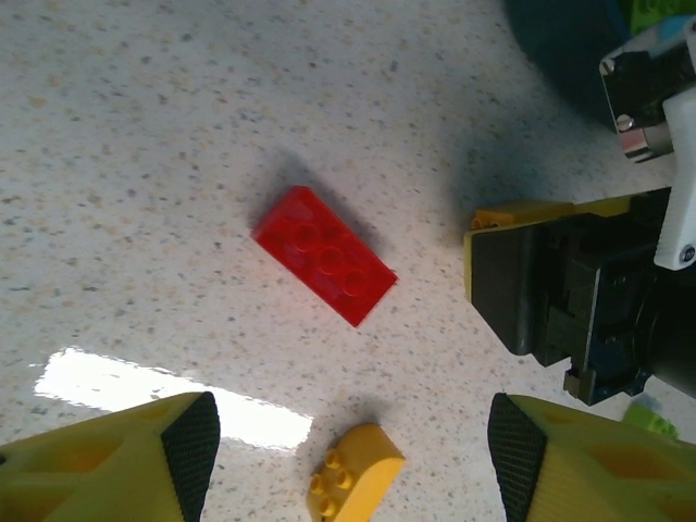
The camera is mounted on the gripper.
Check whether the distance from the camera to the point at 47,97 exceeds 3 inches.
[A] Yes
[B] No
=> [A]
Check whether the distance from the camera to the point at 564,274 exceeds 9.2 inches.
[A] No
[B] Yes
=> [A]
Check whether the distance from the camera to the point at 51,190 exceeds 9 inches.
[A] No
[B] Yes
=> [A]
Check whether the distance from the camera to the point at 256,54 exceeds 3 inches.
[A] No
[B] Yes
=> [B]
Check whether the distance from the camera to the point at 646,183 exceeds 5 inches.
[A] No
[B] Yes
=> [B]
